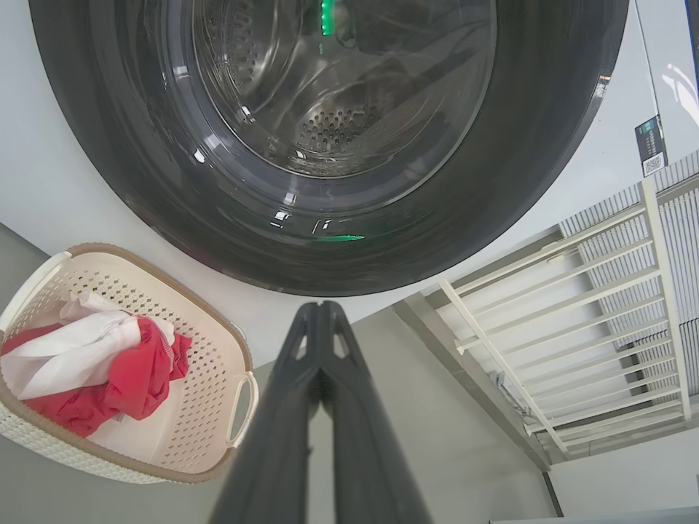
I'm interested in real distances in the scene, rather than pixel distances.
Input: How far are point <529, 417> and point <152, 272> from each other?
Output: Approximately 2.25 metres.
Input: Is the camera more than 0.9 metres away from point <550, 251>? Answer yes or no.
Output: Yes.
Input: Estimate the camera's range to point <641, 208>.
Output: Approximately 1.33 metres.
Input: How far from the camera would you say point <637, 356> is?
Output: Approximately 1.79 metres.
Input: closer one? point <152, 272> / point <614, 435>
Output: Point <152, 272>.
Input: Which object, point <529, 417> or point <106, 209>, has more distance to the camera?
Output: Point <529, 417>.
